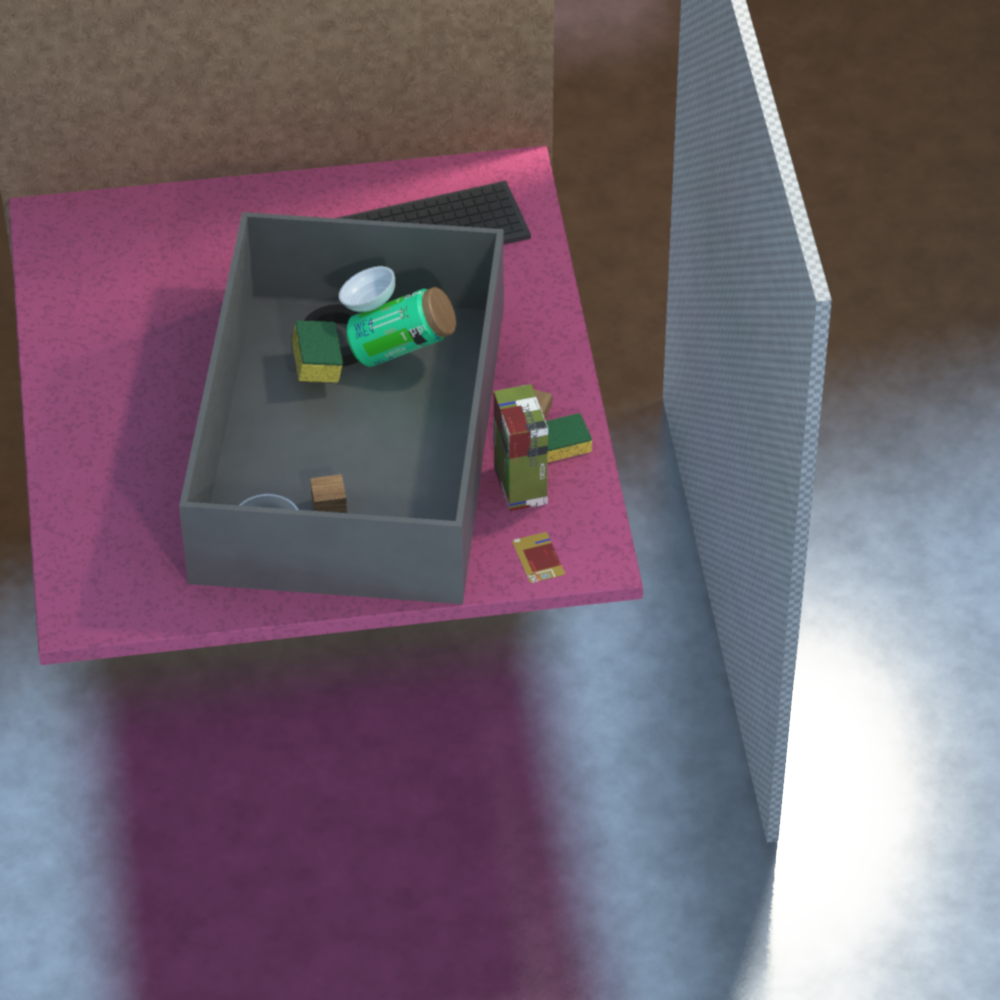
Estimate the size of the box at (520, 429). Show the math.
Real size ≈ 18.7 cm
Edge pixels: (519, 386), (522, 508)
Size in the image = sqrt((522 - 519)^2 + (508 - 386)^2) = 122 px
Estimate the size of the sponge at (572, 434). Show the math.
Real size ≈ 6.2 cm
Edge pixels: (548, 441), (588, 431)
Size in the image = sqrt((588 - 548)^2 + (441 - 431)^2) = 41 px
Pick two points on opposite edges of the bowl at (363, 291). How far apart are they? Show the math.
Real size ≈ 8.8 cm
Edge pixels: (342, 302), (394, 276)
Size in the image = sqrt((394 - 342)^2 + (302 - 276)^2) = 58 px
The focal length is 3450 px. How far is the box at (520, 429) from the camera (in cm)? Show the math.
Distance = focal length * real size / size in the image = 3450 * 18.7 / 122 = 528.8 cm
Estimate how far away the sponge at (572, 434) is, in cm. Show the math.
Distance = focal length * real size / size in the image = 3450 * 6.2 / 41 = 521.7 cm
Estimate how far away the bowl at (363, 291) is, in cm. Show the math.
Distance = focal length * real size / size in the image = 3450 * 8.8 / 58 = 523.4 cm
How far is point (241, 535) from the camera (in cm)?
488.7
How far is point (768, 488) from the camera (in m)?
5.10
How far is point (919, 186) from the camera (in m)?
6.48
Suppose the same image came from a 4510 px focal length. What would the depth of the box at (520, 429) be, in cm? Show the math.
Distance = focal length * real size / size in the image = 4510 * 18.7 / 122 = 691.3 cm
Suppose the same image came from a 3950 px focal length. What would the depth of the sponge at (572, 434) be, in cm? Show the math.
Distance = focal length * real size / size in the image = 3950 * 6.2 / 41 = 597.3 cm
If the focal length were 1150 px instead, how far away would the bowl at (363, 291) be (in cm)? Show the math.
Distance = focal length * real size / size in the image = 1150 * 8.8 / 58 = 174.5 cm
